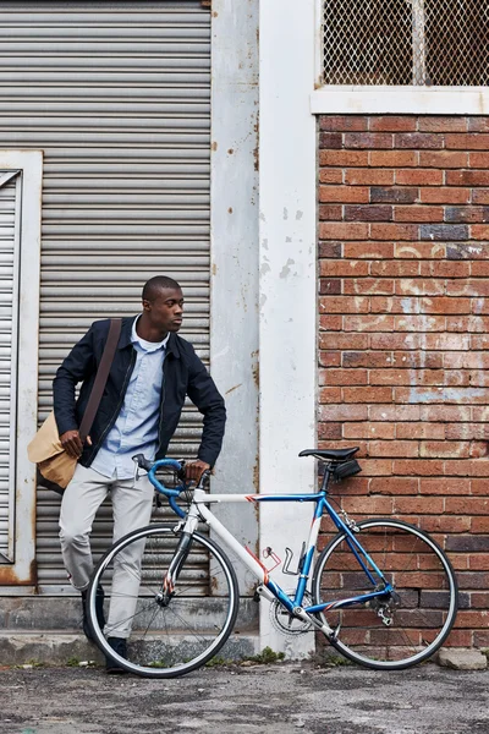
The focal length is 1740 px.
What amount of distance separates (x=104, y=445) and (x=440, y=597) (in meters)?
2.07

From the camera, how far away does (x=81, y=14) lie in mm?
10346

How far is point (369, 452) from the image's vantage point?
979cm

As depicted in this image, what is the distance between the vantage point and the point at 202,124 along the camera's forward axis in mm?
10273

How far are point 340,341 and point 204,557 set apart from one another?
1.48 metres

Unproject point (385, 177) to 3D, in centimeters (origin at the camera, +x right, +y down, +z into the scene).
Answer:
(80, -108, 991)

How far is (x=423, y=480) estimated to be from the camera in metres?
9.80

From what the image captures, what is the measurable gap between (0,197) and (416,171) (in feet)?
8.03

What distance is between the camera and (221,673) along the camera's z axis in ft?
30.4

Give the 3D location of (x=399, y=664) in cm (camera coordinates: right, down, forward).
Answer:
(83, 159, 930)

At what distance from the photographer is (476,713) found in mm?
7948

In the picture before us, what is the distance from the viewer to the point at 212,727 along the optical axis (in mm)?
7581

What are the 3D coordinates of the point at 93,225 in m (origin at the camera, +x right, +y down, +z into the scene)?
(-0.89, -0.83, 10.26)

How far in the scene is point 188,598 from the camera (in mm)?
10022

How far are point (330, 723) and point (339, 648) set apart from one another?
1646mm

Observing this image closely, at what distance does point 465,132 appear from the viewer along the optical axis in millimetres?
9942

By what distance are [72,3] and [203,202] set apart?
1.44 m

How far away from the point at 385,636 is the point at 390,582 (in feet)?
1.06
